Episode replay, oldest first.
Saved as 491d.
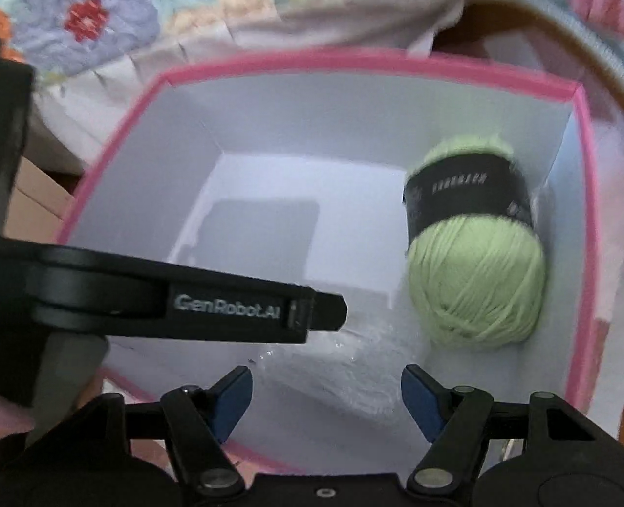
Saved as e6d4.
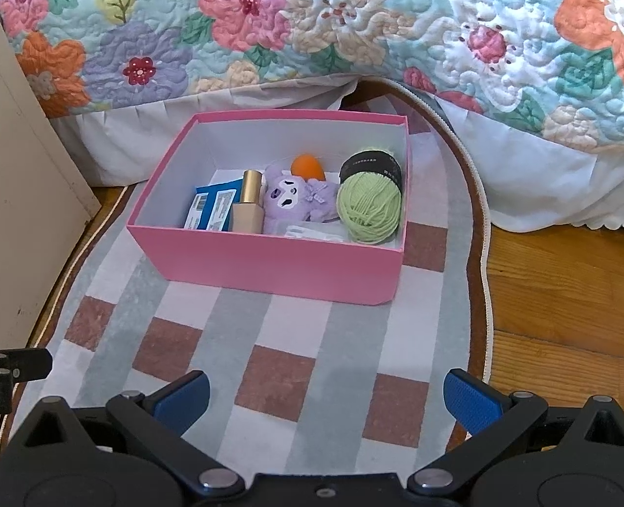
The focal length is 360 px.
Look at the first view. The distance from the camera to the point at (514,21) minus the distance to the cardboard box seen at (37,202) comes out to -15.4 centimeters.
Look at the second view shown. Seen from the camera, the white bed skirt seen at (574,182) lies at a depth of 33.3 centimeters.
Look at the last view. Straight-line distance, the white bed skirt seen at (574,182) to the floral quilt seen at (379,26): 27.4 centimeters.
